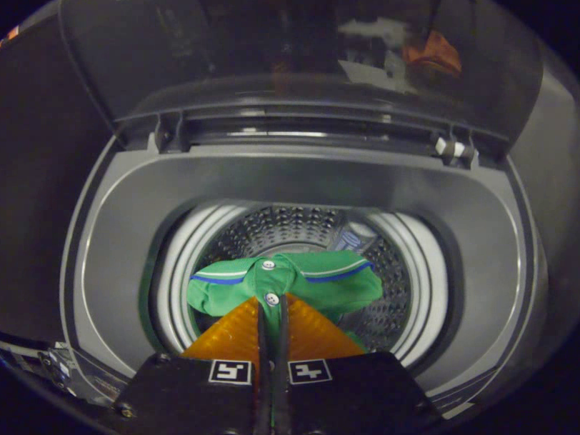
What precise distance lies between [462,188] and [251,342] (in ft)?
0.593

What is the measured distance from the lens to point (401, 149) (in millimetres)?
144

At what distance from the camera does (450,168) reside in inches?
5.22

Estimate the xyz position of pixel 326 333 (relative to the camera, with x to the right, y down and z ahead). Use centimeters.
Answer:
(1.9, 6.5, 9.8)

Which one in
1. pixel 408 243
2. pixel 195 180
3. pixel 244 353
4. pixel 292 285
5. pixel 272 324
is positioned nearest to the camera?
pixel 244 353

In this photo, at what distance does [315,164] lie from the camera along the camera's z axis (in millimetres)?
144

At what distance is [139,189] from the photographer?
0.487ft

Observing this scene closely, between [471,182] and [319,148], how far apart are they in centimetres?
12.0

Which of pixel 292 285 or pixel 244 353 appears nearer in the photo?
pixel 244 353

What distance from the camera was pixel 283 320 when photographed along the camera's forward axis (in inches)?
4.31

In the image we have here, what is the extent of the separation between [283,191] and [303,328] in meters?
0.114

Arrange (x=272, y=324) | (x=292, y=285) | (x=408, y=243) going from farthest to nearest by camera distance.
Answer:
(x=408, y=243)
(x=292, y=285)
(x=272, y=324)

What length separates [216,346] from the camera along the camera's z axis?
0.270ft

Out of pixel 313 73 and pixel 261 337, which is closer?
pixel 261 337

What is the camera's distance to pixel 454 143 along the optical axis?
0.131m

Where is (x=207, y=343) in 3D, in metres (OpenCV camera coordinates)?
(-0.035, 0.066, 0.083)

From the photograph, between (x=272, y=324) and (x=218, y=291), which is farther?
(x=218, y=291)

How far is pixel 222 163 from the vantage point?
0.148 metres

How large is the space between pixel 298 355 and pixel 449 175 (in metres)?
0.160

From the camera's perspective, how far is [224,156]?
0.467ft

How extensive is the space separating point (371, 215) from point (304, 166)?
111 mm

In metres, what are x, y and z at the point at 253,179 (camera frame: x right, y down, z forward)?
(-0.026, -0.031, 0.164)

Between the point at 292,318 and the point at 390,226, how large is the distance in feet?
0.494
